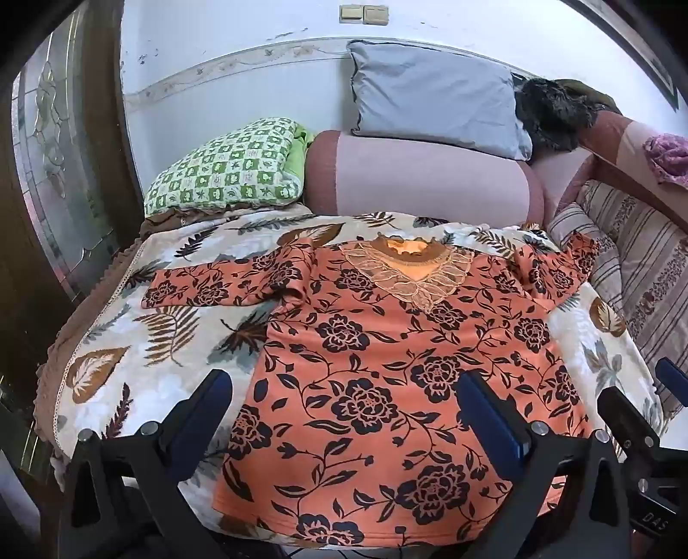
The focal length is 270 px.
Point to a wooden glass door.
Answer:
[56,171]

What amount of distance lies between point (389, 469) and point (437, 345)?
0.19m

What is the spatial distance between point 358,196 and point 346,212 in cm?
6.1

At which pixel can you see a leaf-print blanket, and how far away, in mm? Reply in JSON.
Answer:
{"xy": [128, 344], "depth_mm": 346}

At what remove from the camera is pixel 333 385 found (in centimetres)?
31.3

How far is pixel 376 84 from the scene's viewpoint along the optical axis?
631mm

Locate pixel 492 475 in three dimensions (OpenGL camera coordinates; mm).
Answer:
(174, -208, -215)

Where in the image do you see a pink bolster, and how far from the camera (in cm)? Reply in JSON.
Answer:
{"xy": [422, 176], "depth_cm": 68.0}

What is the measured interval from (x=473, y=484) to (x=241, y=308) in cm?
42.7

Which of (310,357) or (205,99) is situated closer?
(310,357)

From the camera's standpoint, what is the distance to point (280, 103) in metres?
0.77

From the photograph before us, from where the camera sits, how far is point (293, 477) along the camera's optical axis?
22.8 cm

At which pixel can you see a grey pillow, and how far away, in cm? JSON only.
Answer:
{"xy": [434, 107], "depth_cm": 64.6}

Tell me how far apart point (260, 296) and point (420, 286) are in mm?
287

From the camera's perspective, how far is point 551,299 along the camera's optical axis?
0.42m

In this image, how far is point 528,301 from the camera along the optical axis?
41.7 centimetres

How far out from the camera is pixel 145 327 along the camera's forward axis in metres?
0.38

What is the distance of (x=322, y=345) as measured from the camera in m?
0.37

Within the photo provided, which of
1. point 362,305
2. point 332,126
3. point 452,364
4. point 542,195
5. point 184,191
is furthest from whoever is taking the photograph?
point 332,126

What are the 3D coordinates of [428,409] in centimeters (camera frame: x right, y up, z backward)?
(10.4, -13.8, -28.6)

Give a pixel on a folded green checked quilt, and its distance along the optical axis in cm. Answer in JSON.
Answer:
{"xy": [227, 168], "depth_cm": 61.3}

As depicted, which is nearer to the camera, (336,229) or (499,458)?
(499,458)
